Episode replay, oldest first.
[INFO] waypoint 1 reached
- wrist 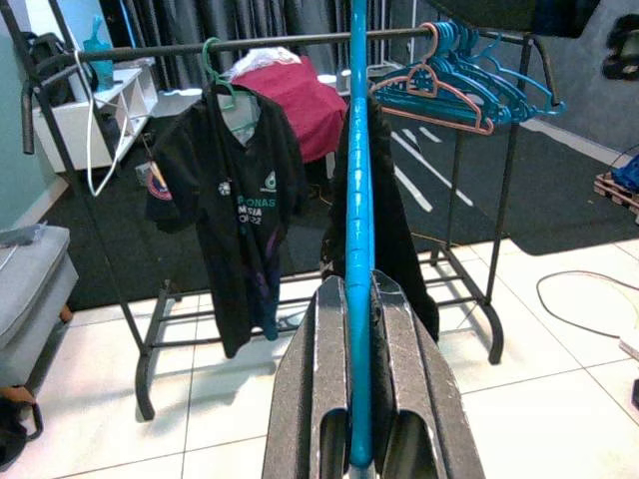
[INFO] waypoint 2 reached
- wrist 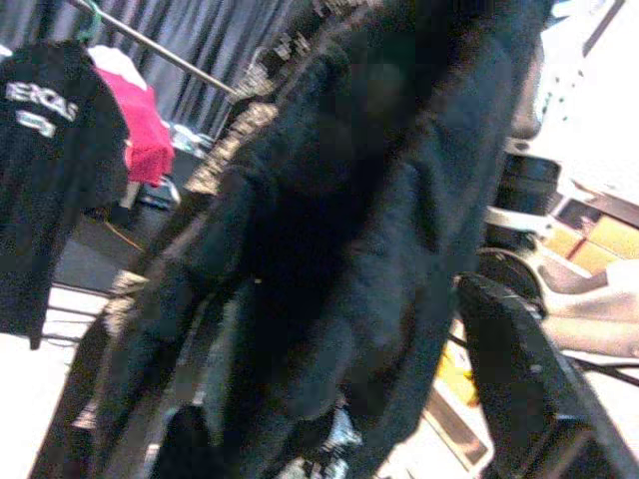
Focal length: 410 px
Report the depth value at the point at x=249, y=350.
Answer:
It's about 81 millimetres away.
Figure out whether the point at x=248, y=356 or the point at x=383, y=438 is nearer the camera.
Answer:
The point at x=248, y=356 is nearer.
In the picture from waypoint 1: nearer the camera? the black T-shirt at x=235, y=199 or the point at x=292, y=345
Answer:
The point at x=292, y=345 is the nearer one.
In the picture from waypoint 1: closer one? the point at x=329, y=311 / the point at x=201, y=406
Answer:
The point at x=329, y=311.
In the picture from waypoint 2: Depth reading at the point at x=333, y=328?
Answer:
Roughly 72 millimetres from the viewpoint.
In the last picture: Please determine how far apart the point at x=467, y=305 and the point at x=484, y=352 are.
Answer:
Somewhere around 15 millimetres.
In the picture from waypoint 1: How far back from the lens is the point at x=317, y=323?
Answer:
It's roughly 83 millimetres from the lens.
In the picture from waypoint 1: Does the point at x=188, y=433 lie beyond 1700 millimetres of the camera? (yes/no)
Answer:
No.
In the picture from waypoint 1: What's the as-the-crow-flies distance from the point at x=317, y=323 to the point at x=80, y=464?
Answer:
Best guess: 1230 millimetres.
